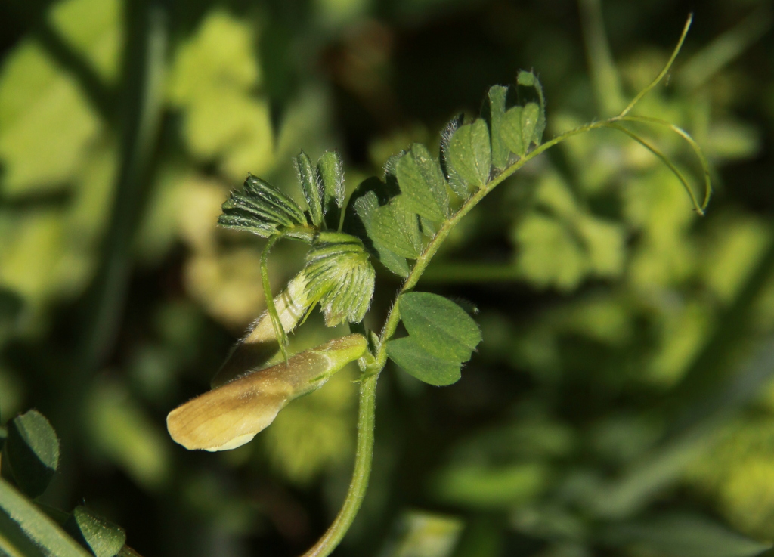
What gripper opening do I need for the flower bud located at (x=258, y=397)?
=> 0.2 inches
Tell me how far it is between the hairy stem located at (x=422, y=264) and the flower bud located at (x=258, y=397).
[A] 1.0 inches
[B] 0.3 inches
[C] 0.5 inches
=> [A]
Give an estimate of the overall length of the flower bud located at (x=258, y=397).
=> 0.9 inches
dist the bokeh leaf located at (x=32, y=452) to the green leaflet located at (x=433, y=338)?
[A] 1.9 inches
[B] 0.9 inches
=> [A]
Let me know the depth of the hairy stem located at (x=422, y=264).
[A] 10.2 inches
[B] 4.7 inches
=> [B]
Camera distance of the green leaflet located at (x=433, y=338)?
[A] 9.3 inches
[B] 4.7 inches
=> [B]
